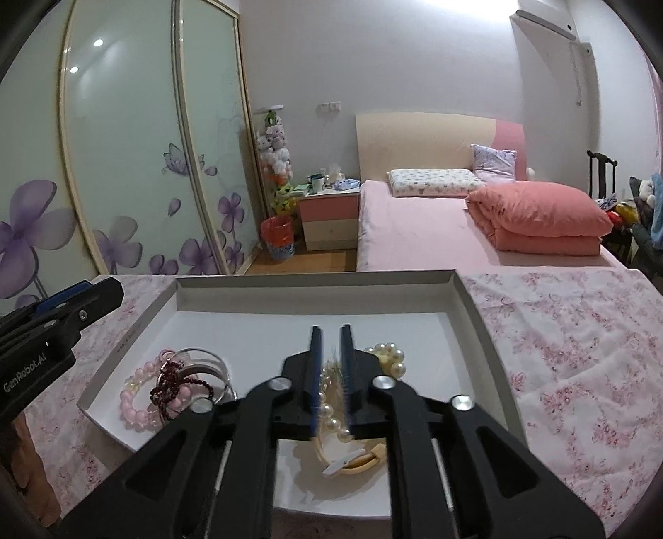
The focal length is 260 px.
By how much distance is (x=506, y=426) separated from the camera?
0.345 ft

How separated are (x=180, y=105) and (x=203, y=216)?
71.2cm

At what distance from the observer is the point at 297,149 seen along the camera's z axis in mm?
1952

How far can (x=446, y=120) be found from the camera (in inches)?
63.06

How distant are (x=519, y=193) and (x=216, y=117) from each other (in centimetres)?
184.5

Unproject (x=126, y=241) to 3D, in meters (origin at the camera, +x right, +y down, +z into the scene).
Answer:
(-0.881, -0.121, 0.838)

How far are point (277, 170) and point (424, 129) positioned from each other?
1194 mm

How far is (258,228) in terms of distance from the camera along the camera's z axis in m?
2.136

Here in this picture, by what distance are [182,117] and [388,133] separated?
1453mm

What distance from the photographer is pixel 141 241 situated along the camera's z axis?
0.927m

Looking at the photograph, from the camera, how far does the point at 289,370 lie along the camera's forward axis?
0.284 ft

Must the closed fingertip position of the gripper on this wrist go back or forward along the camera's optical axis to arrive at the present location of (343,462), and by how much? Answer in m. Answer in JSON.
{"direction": "back", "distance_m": 0.022}

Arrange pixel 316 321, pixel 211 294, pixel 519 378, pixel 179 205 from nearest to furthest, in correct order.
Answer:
pixel 519 378
pixel 316 321
pixel 211 294
pixel 179 205

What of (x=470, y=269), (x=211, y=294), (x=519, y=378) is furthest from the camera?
(x=470, y=269)

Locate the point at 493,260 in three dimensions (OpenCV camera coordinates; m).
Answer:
(0.637, -0.034, 0.857)

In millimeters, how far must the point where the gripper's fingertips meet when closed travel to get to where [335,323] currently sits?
111

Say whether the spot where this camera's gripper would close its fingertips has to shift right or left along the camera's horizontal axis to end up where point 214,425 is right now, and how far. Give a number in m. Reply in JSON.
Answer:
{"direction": "left", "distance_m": 0.033}

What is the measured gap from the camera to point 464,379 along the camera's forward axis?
163 millimetres

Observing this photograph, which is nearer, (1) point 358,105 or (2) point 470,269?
(2) point 470,269

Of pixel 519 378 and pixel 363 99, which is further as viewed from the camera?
pixel 363 99

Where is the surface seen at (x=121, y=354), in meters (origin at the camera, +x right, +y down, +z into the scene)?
(-0.211, 0.085, 0.182)

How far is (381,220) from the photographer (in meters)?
1.266

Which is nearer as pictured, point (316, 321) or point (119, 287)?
point (119, 287)

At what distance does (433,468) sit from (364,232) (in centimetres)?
119.6

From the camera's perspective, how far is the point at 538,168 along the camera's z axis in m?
1.640

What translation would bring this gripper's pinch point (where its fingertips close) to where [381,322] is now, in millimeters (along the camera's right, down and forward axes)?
(46, 13, 103)

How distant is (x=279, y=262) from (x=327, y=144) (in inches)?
40.64
